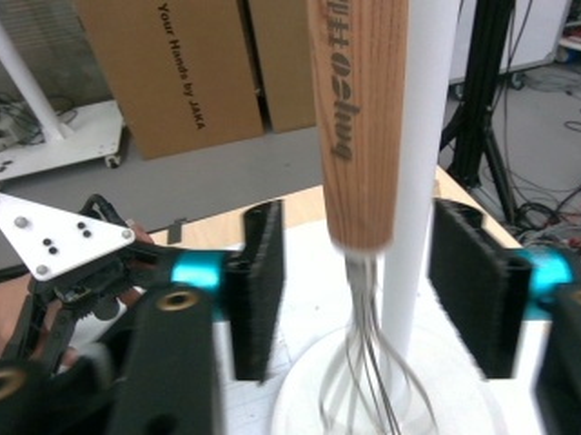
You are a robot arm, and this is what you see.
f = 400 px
The spot at pixel x=469, y=274 appears at a camera distance of 8.9cm.
Along the camera's viewing axis, the spot at pixel x=211, y=109 is 204.5cm out.
The spot at pixel x=256, y=84 is at a depth of 215.8cm.
From the viewpoint, the spot at pixel x=102, y=118 is farther than the spot at pixel x=42, y=290 by approximately 209.1cm.
